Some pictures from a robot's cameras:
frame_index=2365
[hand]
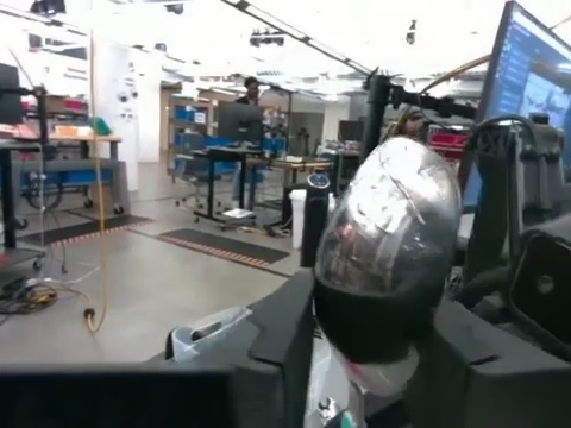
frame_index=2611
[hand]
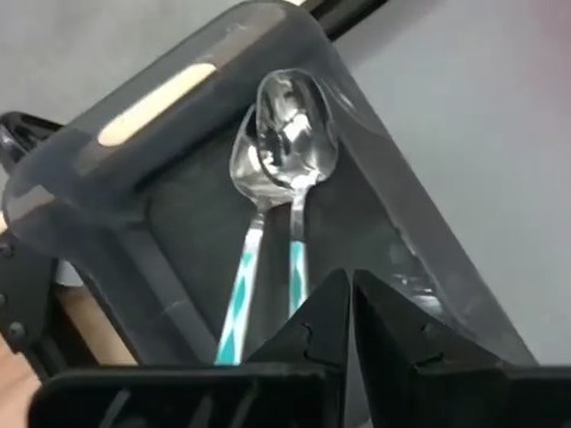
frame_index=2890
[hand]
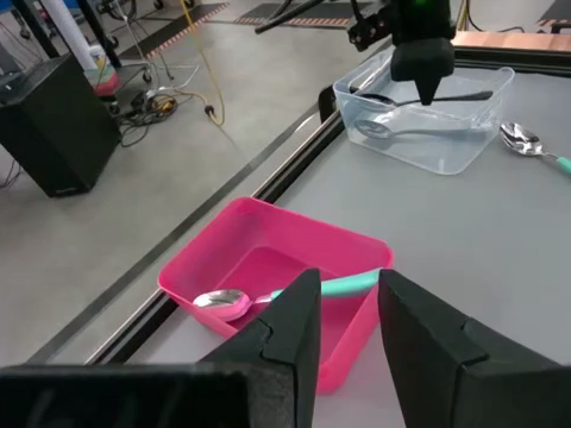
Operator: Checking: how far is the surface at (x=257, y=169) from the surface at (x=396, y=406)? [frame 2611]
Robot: ~0.14 m
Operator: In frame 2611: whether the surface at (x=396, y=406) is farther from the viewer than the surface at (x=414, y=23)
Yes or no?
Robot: No
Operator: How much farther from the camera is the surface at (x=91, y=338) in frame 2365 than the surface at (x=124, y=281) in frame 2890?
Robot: 0.57 m
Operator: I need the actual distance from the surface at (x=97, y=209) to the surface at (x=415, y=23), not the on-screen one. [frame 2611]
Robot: ~0.19 m
